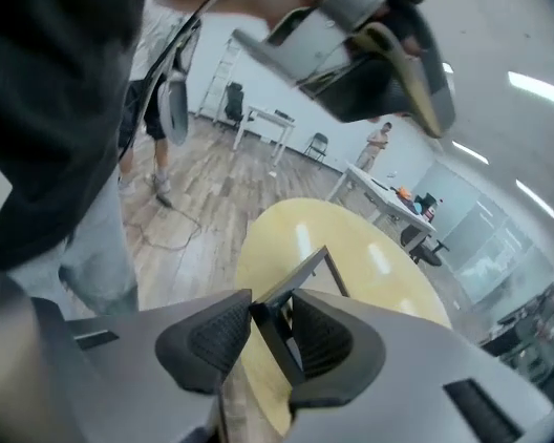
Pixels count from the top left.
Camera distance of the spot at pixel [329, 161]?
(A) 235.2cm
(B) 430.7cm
(B) 430.7cm
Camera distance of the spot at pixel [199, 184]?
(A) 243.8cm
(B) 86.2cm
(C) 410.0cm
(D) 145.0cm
(D) 145.0cm
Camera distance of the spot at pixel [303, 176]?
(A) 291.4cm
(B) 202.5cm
(A) 291.4cm
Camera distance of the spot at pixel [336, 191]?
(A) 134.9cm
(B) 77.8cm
(A) 134.9cm
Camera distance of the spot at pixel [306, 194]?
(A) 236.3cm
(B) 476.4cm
(A) 236.3cm
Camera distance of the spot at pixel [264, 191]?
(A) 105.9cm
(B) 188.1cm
(B) 188.1cm
